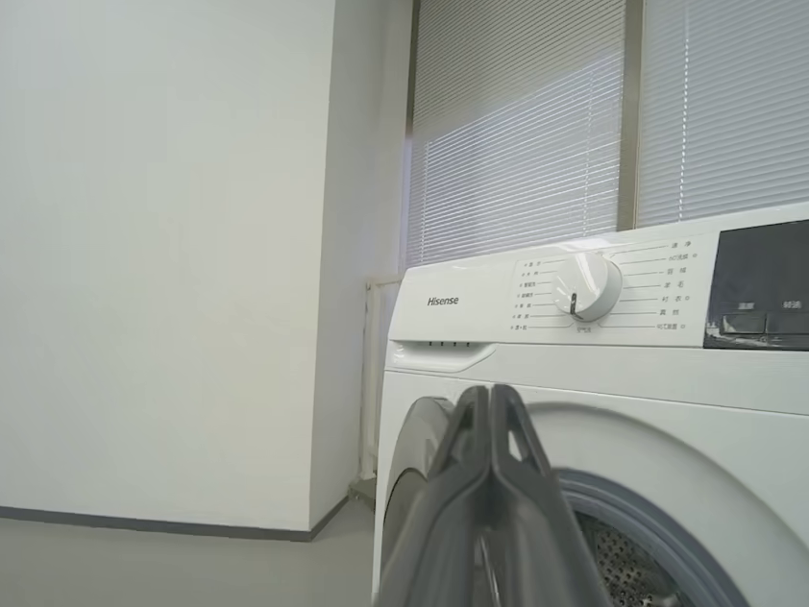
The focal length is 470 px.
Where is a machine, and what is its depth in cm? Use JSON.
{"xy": [796, 370], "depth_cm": 25.2}
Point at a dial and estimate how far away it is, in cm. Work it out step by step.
Location: (587, 279)
Opposite edges: (571, 315), (601, 256)
Size in the image = sqrt((601 - 571)^2 + (315 - 256)^2) = 66 px
Physical size: about 4.6 cm
Distance from the camera = focal length * physical size / size in the image = 470 * 4.6 / 66 = 32.8 cm
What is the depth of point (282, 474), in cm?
138.5
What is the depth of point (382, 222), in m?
1.722
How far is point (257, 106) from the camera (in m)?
1.360
